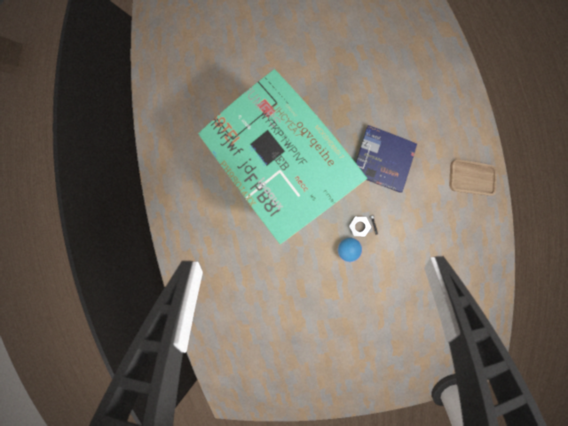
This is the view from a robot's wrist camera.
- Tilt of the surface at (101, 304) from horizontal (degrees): 90
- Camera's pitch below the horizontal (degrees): 79
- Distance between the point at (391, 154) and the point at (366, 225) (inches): 5.1
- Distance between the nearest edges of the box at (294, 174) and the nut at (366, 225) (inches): 1.9
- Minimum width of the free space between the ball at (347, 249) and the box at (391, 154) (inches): 4.0
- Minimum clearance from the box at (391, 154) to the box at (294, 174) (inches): 0.5
